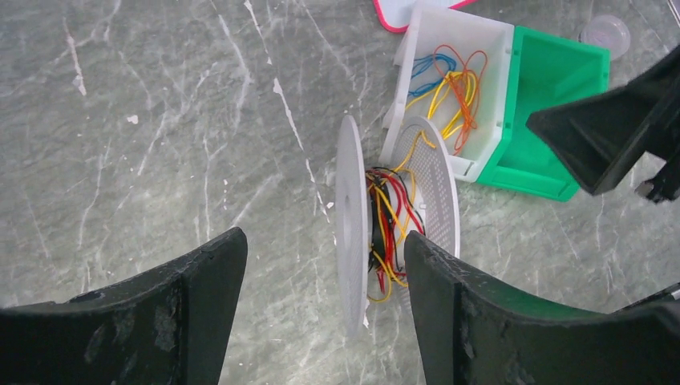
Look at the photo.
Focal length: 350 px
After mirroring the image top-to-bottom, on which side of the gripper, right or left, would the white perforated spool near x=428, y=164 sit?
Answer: Right
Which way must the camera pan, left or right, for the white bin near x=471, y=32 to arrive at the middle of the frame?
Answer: Right
